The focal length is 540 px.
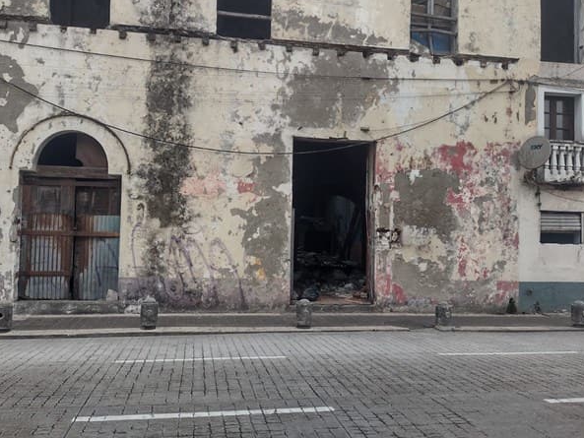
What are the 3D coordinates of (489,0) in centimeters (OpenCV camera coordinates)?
(610, -674, 1670)

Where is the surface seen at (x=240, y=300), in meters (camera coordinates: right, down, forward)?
(-1.38, 2.20, 14.67)

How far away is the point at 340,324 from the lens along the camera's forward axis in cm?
1330

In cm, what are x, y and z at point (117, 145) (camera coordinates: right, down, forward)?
(-458, -194, 1423)

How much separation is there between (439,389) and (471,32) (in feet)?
42.8

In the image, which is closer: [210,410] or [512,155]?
[210,410]

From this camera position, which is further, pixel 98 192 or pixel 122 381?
pixel 98 192

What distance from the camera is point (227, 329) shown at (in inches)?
477

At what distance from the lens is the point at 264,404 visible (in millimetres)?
6050

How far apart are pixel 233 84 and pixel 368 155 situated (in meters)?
4.48

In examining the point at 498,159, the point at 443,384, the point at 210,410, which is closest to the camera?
the point at 210,410

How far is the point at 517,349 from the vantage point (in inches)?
403

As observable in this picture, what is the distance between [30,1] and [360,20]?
8.93 metres

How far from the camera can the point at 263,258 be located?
1487cm

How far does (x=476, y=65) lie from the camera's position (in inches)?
649

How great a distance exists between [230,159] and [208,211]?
5.02ft

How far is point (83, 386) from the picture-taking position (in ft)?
22.4

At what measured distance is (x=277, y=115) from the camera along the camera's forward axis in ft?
49.5

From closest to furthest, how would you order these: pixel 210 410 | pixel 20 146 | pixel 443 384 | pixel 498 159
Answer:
pixel 210 410
pixel 443 384
pixel 20 146
pixel 498 159

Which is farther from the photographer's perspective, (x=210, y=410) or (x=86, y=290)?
(x=86, y=290)

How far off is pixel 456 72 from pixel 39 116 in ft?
38.7

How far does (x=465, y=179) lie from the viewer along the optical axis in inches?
640

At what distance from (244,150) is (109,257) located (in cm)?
461
